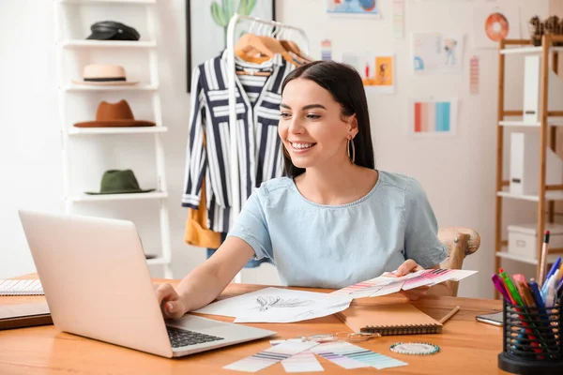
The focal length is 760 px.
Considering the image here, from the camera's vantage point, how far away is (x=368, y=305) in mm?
1570

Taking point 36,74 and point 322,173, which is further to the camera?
point 36,74

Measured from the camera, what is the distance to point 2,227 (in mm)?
3572

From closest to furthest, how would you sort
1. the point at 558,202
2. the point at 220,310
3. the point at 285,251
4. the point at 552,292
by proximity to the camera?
1. the point at 552,292
2. the point at 220,310
3. the point at 285,251
4. the point at 558,202

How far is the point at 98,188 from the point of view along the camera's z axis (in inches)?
143

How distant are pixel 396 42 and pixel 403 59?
0.32 ft

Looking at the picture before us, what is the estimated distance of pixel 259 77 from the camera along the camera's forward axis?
3.14 metres

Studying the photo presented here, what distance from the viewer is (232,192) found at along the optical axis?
124 inches

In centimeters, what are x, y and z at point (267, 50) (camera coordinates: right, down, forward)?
(-6, -59, 323)

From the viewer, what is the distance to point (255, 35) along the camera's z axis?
11.2 ft

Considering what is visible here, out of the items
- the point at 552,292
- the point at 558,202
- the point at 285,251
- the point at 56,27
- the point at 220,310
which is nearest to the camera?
the point at 552,292

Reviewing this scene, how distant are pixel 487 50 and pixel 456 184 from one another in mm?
782

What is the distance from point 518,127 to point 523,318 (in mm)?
3483

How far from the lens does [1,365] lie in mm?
1277

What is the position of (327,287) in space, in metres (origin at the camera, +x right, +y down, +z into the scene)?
(0.11, 0.24, 1.82)

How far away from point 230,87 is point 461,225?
1926 mm

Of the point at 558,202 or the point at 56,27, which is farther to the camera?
the point at 558,202

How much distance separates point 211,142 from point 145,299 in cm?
201

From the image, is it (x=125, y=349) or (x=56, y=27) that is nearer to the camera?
(x=125, y=349)

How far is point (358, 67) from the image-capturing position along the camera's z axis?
4.04 m

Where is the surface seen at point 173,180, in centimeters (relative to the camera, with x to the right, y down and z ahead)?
(-54, -3, 376)

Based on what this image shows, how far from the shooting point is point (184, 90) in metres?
3.71

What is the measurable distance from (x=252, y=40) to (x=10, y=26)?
45.9 inches
